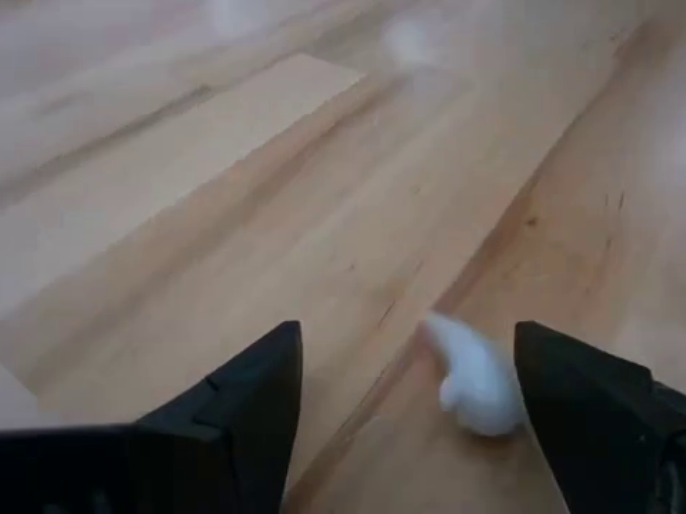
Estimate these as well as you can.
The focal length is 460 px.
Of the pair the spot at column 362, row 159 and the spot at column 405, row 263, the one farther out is the spot at column 362, row 159.
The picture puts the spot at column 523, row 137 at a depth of 18.8 centimetres.
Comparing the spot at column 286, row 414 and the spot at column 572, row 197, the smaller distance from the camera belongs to the spot at column 286, row 414.
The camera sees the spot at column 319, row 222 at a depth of 15.8 centimetres.
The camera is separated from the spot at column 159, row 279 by 14.3 centimetres.
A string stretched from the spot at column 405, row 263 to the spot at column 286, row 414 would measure 7.0 centimetres.
